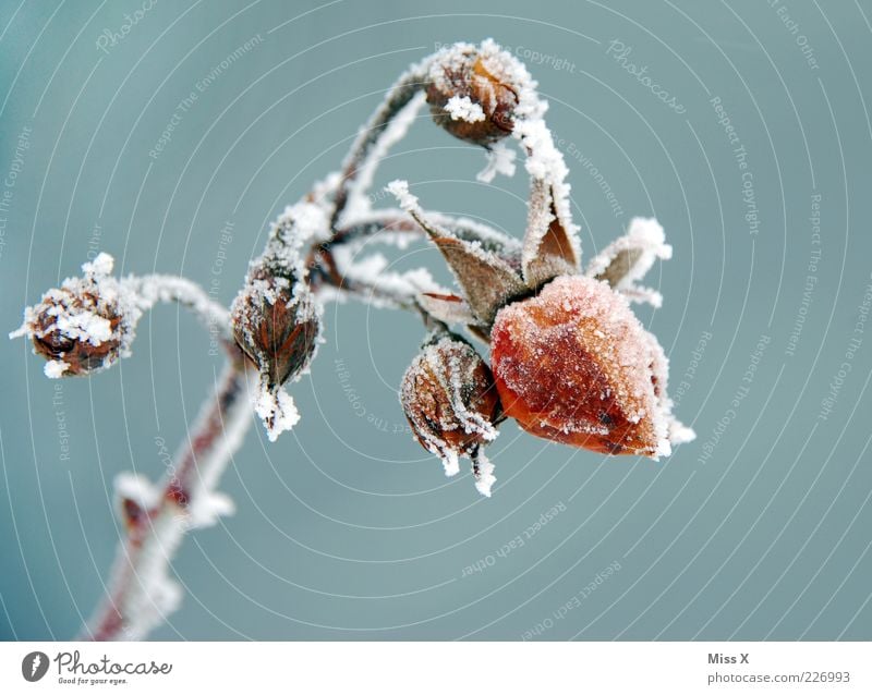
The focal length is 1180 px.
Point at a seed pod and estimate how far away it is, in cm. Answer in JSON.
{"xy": [582, 369], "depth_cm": 12.9}
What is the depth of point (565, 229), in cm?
14.0
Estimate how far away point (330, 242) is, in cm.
16.6
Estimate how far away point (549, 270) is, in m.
0.141
